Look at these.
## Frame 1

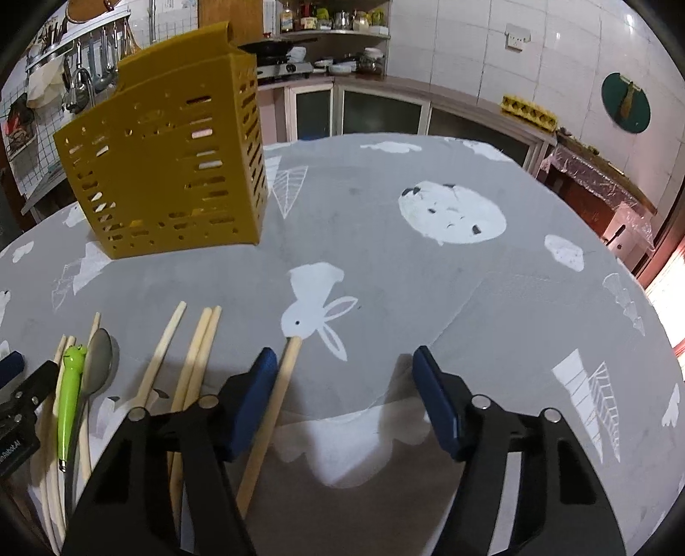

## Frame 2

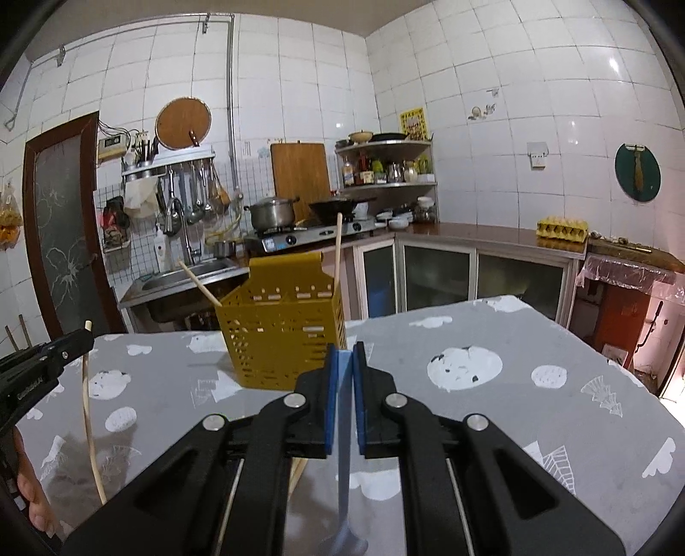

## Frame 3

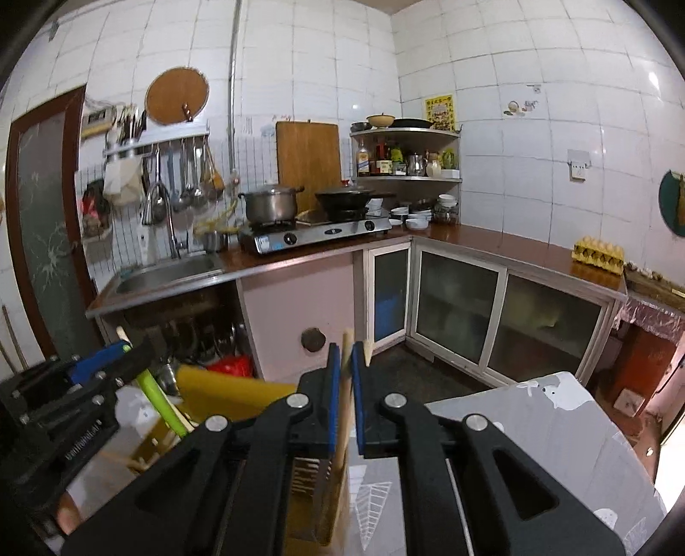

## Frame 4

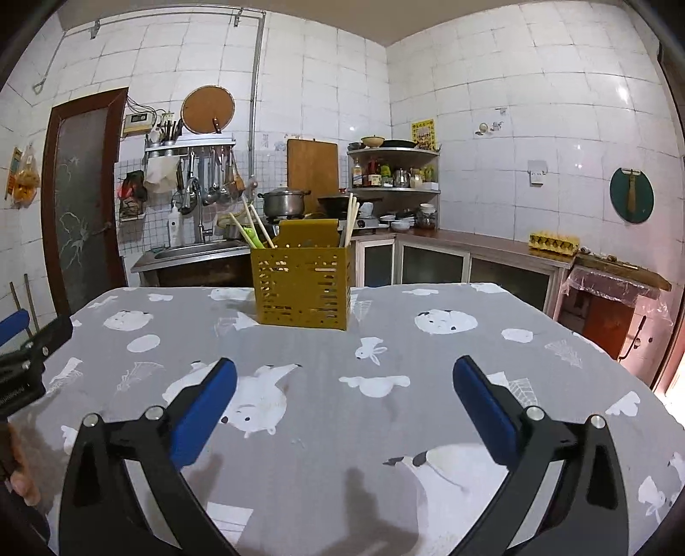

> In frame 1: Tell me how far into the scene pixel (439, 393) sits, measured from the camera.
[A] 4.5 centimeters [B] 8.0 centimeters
[B] 8.0 centimeters
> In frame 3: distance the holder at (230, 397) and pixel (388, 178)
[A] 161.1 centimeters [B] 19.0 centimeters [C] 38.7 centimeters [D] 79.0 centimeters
[A] 161.1 centimeters
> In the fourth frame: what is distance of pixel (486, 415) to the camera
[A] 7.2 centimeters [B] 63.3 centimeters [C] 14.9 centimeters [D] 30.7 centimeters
[A] 7.2 centimeters
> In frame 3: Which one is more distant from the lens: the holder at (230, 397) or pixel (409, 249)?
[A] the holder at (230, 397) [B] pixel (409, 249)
[B] pixel (409, 249)
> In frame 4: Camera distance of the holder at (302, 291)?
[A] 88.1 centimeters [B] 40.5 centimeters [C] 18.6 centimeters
[B] 40.5 centimeters
